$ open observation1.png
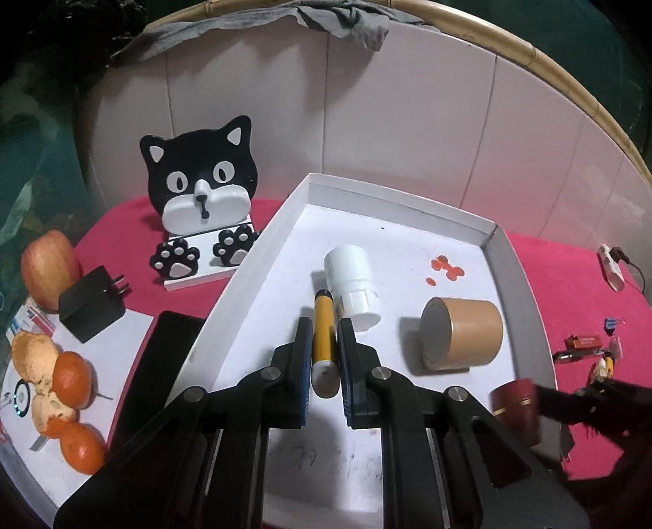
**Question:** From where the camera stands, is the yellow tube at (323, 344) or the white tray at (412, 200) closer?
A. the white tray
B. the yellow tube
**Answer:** B. the yellow tube

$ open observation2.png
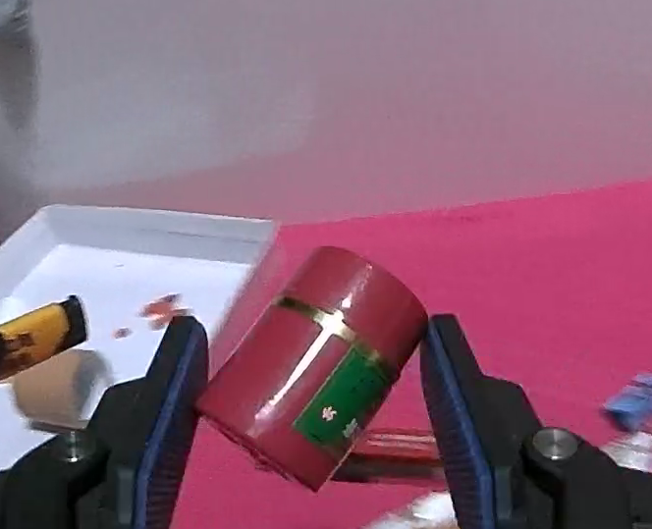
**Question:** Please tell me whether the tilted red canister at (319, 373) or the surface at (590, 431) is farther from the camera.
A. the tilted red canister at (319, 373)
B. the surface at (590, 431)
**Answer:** B. the surface at (590, 431)

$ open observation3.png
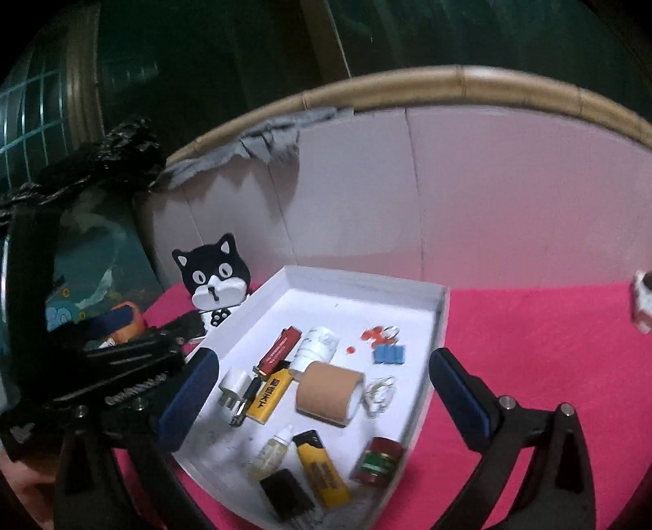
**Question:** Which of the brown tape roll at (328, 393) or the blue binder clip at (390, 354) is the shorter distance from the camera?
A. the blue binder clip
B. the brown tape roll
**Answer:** B. the brown tape roll

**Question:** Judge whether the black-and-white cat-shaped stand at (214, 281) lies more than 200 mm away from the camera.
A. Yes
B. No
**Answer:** A. Yes

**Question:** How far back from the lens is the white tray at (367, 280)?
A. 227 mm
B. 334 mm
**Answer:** B. 334 mm

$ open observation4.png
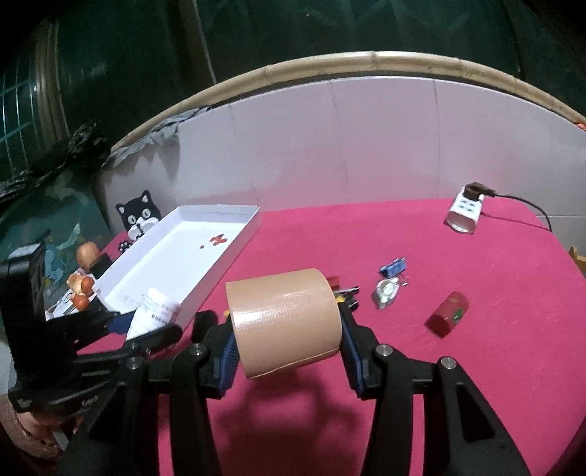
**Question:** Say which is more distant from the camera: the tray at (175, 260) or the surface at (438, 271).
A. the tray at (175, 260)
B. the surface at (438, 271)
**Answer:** A. the tray at (175, 260)

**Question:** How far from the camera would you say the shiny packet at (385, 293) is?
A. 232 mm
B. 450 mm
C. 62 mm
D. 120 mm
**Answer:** A. 232 mm

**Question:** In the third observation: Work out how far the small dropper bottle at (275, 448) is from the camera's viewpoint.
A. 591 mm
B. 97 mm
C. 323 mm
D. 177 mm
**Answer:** D. 177 mm

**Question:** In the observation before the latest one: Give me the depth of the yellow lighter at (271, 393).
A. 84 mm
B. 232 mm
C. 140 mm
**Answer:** B. 232 mm

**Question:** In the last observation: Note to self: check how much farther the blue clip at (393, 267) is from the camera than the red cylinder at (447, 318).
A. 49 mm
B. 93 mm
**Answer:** B. 93 mm

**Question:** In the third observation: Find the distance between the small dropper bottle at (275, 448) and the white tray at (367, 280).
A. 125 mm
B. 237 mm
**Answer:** B. 237 mm

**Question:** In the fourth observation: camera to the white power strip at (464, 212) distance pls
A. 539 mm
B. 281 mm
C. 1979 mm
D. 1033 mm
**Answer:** B. 281 mm

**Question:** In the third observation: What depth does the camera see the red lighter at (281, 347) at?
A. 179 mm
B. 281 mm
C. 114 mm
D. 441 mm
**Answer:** B. 281 mm

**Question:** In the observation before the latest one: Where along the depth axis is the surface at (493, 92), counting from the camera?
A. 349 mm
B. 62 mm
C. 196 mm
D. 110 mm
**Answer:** C. 196 mm

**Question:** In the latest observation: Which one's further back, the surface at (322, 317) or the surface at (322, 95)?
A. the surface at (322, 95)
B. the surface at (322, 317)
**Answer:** A. the surface at (322, 95)

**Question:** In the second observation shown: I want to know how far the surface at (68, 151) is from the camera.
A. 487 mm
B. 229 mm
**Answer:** A. 487 mm

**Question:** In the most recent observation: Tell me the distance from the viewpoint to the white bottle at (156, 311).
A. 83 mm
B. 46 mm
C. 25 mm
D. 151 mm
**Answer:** D. 151 mm

